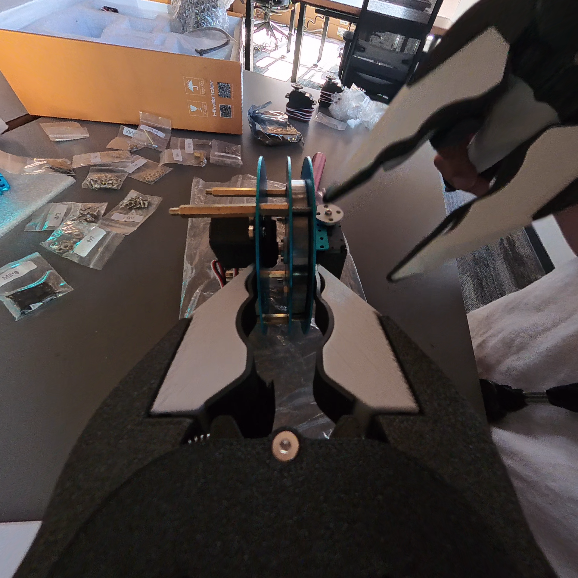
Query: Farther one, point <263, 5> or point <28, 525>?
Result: Farther: point <263, 5>
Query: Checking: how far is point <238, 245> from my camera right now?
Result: I'd estimate 13.2 cm.
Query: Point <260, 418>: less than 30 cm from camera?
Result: Yes
